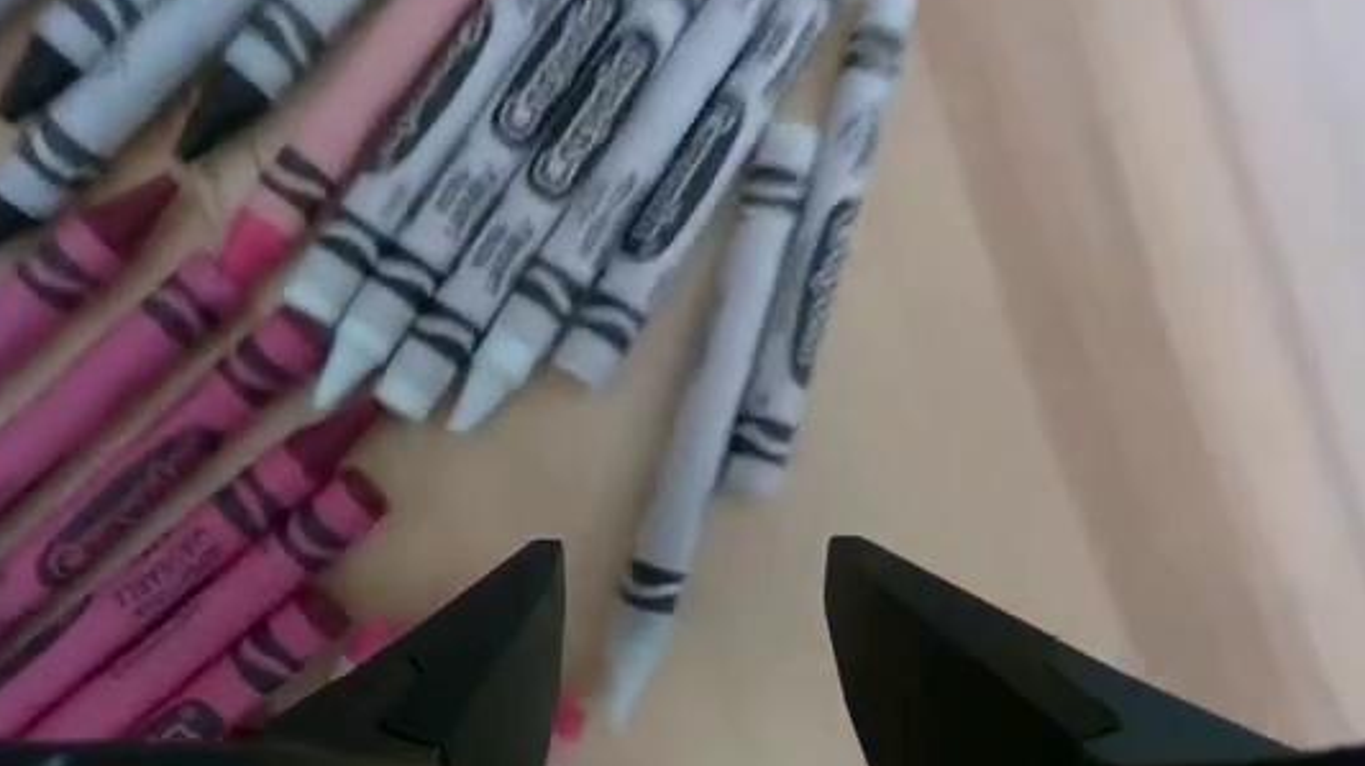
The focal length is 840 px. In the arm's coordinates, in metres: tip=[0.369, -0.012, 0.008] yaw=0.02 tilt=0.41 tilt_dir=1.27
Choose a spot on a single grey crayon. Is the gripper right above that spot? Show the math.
Single grey crayon: at (695, 482)
Going straight down, the gripper lands at: (680, 549)
Error right in the image ≈ 0.001 m
Error up in the image ≈ 0.010 m
Image right, in the arm's axes = (cos(yaw), sin(yaw)) = (cos(0.02), sin(0.02)) = (1.000, 0.020)
Image up, in the arm's axes = (-sin(yaw), cos(yaw)) = (-0.020, 1.000)
Move = error right · image right + error up · image up = 0.001 · (1.000, 0.020) + 0.010 · (-0.020, 1.000) = (0.001, 0.010) m
Target = tip + move = (0.369, -0.012) + (0.001, 0.010) = (0.370, -0.002) m
Length of the move = √(0.001² + 0.010²) = 0.010 m
Lined up (within 0.02 m)? 0.010 < 0.02, so yes
